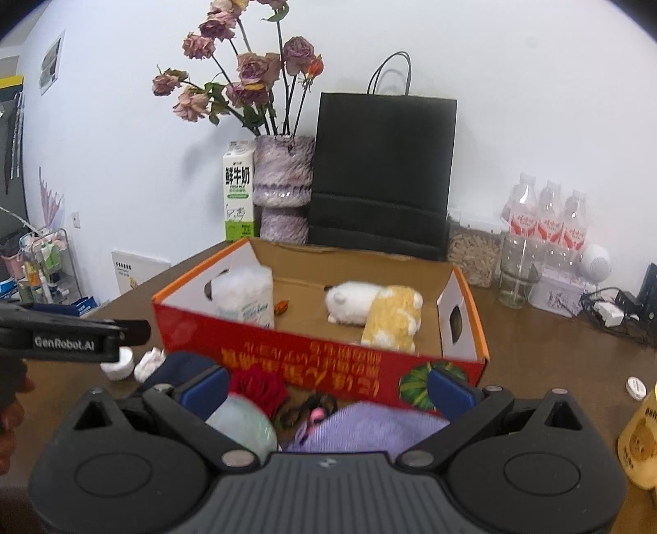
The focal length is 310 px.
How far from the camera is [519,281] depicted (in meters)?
0.450

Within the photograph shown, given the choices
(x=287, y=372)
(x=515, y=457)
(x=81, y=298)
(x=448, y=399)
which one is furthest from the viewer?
(x=81, y=298)

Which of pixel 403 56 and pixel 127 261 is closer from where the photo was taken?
pixel 403 56

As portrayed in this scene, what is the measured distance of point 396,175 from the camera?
49.1 cm

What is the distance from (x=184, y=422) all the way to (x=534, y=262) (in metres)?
0.578

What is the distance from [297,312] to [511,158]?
1.671 ft

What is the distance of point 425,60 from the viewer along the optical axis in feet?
1.503

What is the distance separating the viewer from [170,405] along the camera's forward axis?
73 mm

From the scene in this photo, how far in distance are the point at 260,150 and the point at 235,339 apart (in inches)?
17.20

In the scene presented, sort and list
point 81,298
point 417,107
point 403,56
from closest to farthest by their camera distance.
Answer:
point 417,107, point 403,56, point 81,298

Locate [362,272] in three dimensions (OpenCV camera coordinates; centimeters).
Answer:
(4.9, -3.6, 45.4)

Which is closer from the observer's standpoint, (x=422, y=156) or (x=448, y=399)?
(x=448, y=399)

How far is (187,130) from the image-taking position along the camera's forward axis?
2.357 feet

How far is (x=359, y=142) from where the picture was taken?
492 mm

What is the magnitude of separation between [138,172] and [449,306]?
1048 mm

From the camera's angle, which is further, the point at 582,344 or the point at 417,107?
the point at 417,107

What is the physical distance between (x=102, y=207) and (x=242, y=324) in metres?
1.238

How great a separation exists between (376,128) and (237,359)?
0.435 metres

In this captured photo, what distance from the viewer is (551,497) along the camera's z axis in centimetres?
3.5

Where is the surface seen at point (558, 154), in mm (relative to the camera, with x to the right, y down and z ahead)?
(464, -288, 437)

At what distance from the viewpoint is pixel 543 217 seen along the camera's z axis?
473 millimetres

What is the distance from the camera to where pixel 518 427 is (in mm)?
74

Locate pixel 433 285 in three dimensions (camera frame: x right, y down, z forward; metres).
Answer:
(0.154, -0.017, 0.434)
